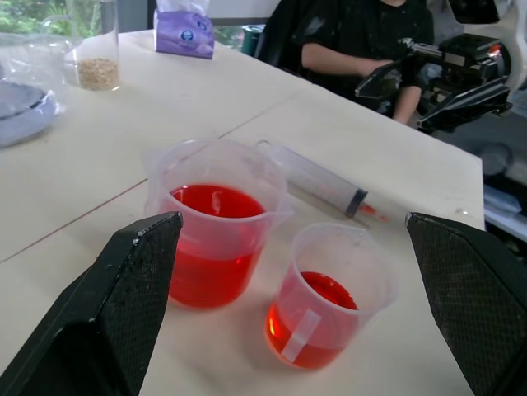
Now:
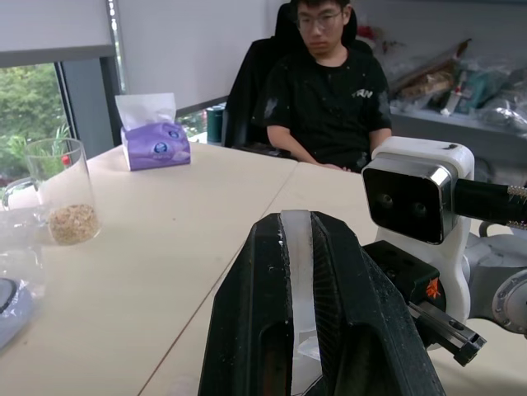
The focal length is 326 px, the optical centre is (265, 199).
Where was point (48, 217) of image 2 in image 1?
[78, 61]
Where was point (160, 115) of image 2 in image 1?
[193, 5]
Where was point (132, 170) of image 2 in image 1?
[157, 51]
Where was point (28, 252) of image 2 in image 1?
[57, 71]
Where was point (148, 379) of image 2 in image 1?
[132, 182]
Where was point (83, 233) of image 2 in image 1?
[104, 82]
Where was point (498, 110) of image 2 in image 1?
out of view
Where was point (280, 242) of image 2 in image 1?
on the gripper
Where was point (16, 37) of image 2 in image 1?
out of view
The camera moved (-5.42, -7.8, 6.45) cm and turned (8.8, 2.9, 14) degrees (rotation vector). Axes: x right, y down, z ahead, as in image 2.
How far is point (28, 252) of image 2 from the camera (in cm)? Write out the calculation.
In image 1: (57, 71)
Lens distortion: too large to triangulate
Depth ≈ 30.7 cm
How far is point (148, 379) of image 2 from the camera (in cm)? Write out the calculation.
In image 1: (132, 182)
Lens distortion: small
Without the rotation = (132, 182) rotated by (-8.8, -2.9, -14) degrees = (117, 268)
Shift in y = 268 - 379 = -111 px
Pixels from centre = 268 - 199 = 69 px
Depth = (focal length × move down - pixels from centre × move ahead) / shift = (326 × (-7.8) - 69 × 6.45) / (-111) = (-2542.8 - 445.05) / (-111) = -2987.85 / (-111) = 26.9 cm
